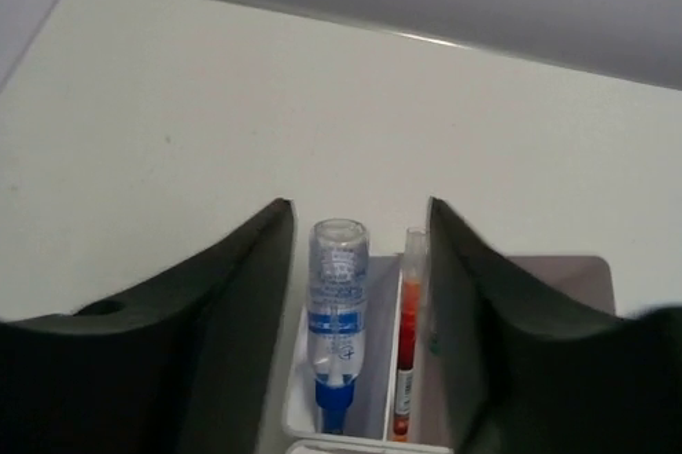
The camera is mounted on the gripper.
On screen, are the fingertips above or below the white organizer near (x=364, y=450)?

Above.

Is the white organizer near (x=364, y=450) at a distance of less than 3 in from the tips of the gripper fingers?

No.

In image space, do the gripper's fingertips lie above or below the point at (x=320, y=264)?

Above.

